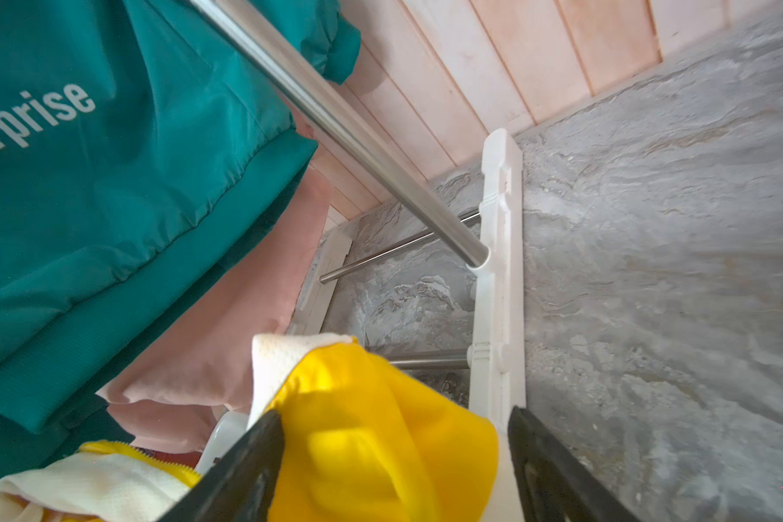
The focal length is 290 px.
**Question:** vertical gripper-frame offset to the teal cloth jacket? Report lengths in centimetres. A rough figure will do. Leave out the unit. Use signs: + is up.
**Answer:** 5

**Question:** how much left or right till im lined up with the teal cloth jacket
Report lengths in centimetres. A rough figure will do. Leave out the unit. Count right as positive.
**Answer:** -23

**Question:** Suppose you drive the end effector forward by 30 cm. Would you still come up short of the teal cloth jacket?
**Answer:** Nope

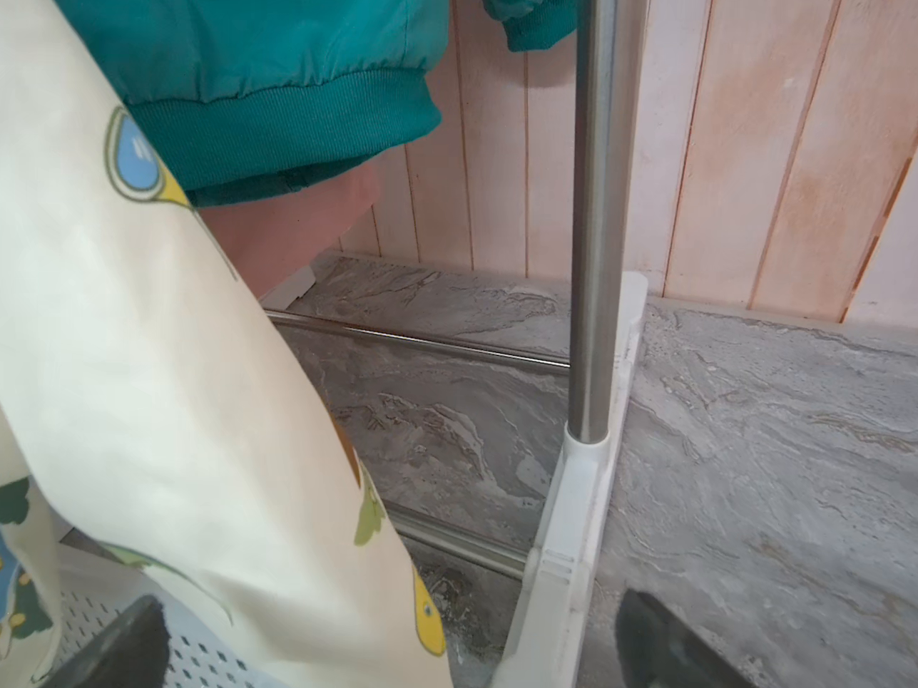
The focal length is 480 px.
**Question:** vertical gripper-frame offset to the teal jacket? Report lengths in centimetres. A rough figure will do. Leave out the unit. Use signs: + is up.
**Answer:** 11

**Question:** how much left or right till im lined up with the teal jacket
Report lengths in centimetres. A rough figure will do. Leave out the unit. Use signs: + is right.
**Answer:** -7

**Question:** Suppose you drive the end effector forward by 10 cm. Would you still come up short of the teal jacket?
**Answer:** Yep

